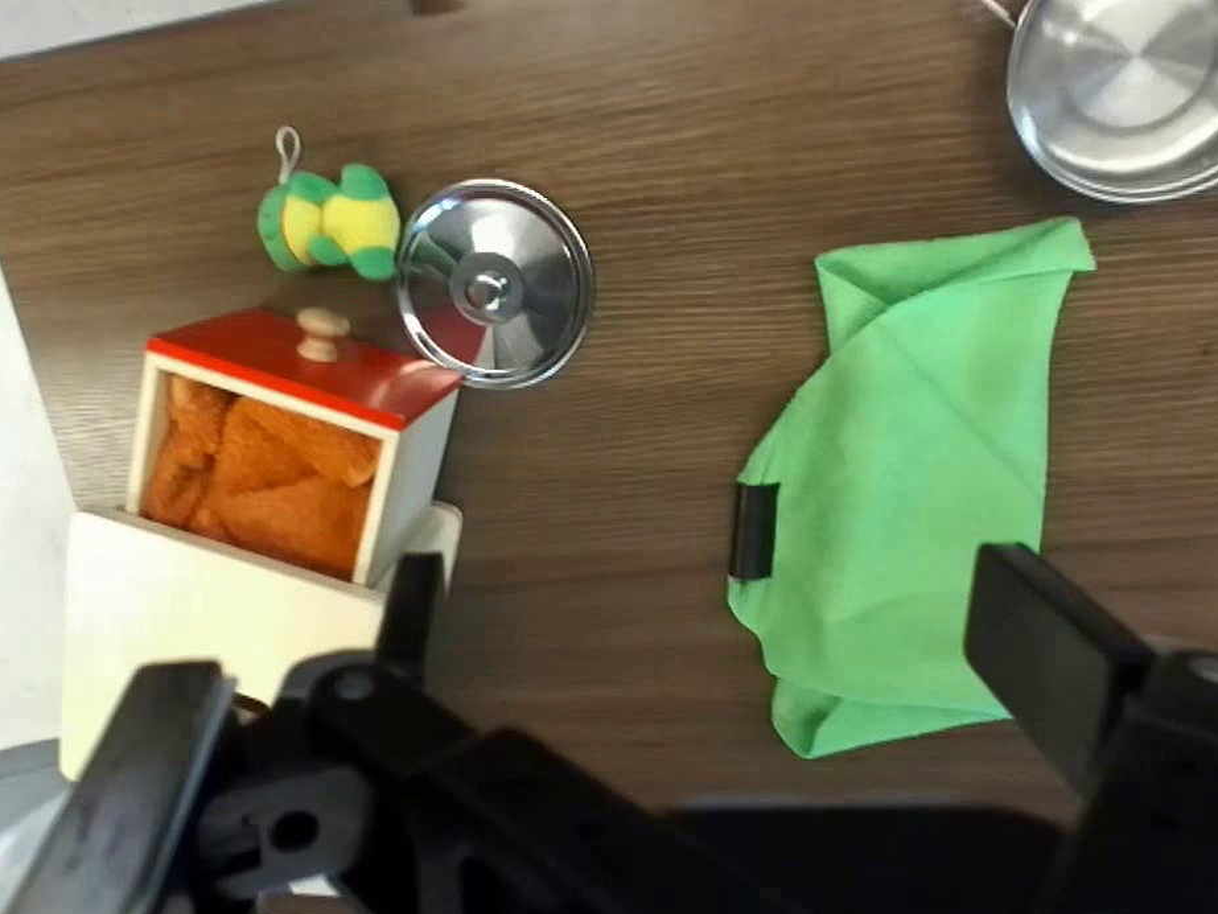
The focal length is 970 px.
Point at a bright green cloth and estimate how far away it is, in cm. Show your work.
Position in the image: (918, 451)
Endpoints: (844, 751), (941, 239)
Apparent span = sqrt((941 - 844)^2 + (751 - 239)^2) = 521 px
Real span ≈ 24.6 cm
Depth = focal length * real span / apparent span = 970 * 24.6 / 521 = 45.8 cm
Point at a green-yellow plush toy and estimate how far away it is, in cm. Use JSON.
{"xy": [330, 223], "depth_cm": 44.1}
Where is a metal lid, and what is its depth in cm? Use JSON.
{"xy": [496, 283], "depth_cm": 45.5}
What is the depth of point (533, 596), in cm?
51.3
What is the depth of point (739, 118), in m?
0.407
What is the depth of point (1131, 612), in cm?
44.3
